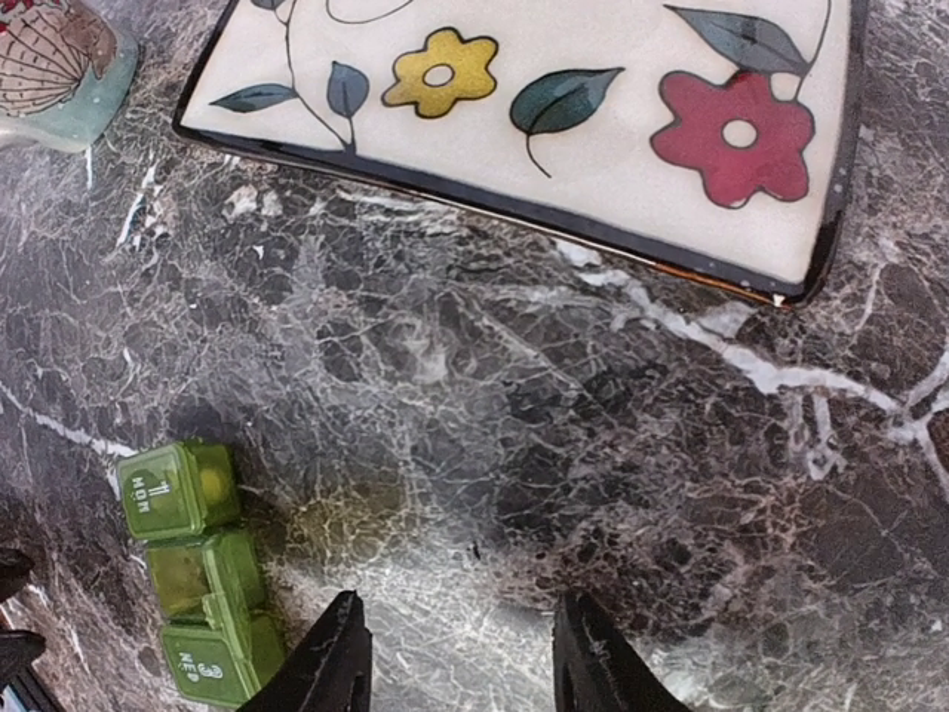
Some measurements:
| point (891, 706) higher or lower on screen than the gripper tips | lower |
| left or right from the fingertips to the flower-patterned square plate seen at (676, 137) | right |
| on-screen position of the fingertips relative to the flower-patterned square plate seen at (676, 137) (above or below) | below |
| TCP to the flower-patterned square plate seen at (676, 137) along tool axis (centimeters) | 5.5 |
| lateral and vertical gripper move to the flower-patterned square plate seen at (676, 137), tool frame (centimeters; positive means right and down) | (5.0, -8.9) |
